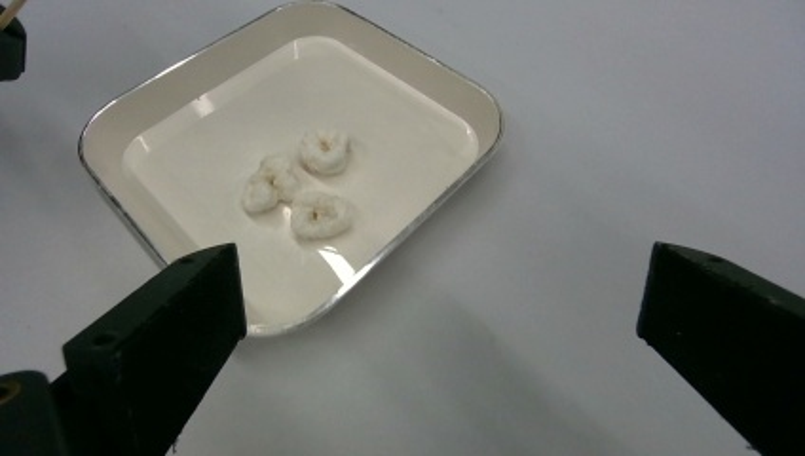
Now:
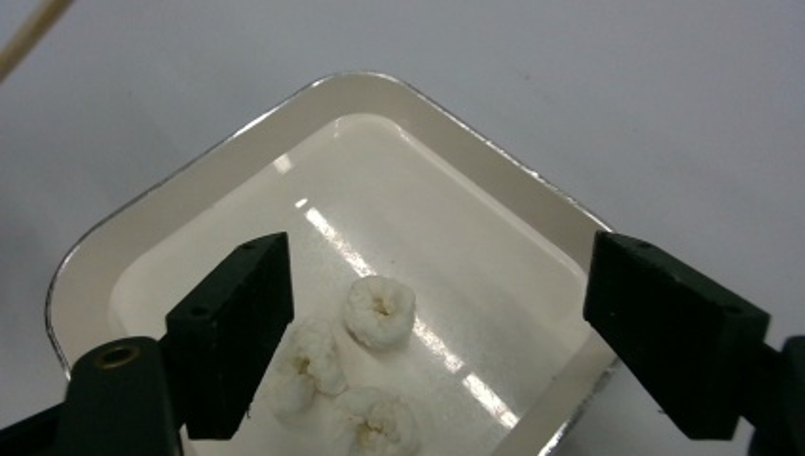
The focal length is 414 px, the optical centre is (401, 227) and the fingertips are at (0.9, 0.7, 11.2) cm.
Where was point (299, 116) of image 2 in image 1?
[265, 35]
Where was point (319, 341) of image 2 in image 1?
[282, 163]
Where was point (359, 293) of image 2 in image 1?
[310, 136]
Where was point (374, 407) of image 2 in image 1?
[320, 199]
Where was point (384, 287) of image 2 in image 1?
[327, 132]
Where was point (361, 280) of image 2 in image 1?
[311, 129]
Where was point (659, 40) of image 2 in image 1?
out of view
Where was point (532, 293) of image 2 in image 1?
[435, 141]
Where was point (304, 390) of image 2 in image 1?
[271, 193]
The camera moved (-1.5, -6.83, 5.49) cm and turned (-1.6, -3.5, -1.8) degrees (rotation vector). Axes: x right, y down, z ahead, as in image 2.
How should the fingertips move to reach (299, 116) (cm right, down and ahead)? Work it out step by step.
Same point in image 1: (265, 35)
Lens distortion: small
With the camera's turn undone = (265, 35) rotated by (1.6, 3.5, 1.8) degrees = (297, 21)
Shift in y = 21 - 116 = -95 px
Pixels from centre = 21 - 227 = -206 px
Depth = (focal length · move down - pixels from centre · move ahead) / shift = (414 · (-6.83) - (-206) · 5.49) / (-95) = (-2827.62 - (-1130.94)) / (-95) = -1696.68 / (-95) = 17.9 cm
Right of the camera = (x - centre x) · depth / focal length = (299 - 401) · 17.9 / 414 = -4.4 cm
Down from the camera = (y - centre y) · depth / focal length = (116 - 227) · 17.9 / 414 = -4.8 cm
Offset = (right, down, depth) - fingertips = (-4.4, -4.8, 17.9) - (0.9, 0.7, 11.2) = (-5.3, -5.5, 6.7) cm
Would the fingertips close on that exact spot? no
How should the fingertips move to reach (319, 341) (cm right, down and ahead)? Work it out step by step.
Same point in image 1: (282, 163)
Lens distortion: small
With the camera's turn undone = (282, 163) rotated by (1.6, 3.5, 1.8) degrees = (311, 149)
Shift in y = 149 - 341 = -192 px
Pixels from centre = 149 - 227 = -78 px
Depth = (focal length · move down - pixels from centre · move ahead) / shift = (414 · (-6.83) - (-78) · 5.49) / (-192) = (-2827.62 - (-428.22)) / (-192) = -2399.4 / (-192) = 12.5 cm
Right of the camera = (x - centre x) · depth / focal length = (319 - 401) · 12.5 / 414 = -2.5 cm
Down from the camera = (y - centre y) · depth / focal length = (341 - 227) · 12.5 / 414 = 3.4 cm
Offset = (right, down, depth) - fingertips = (-2.5, 3.4, 12.5) - (0.9, 0.7, 11.2) = (-3.4, 2.7, 1.3) cm
Would the fingertips close on that exact spot? no
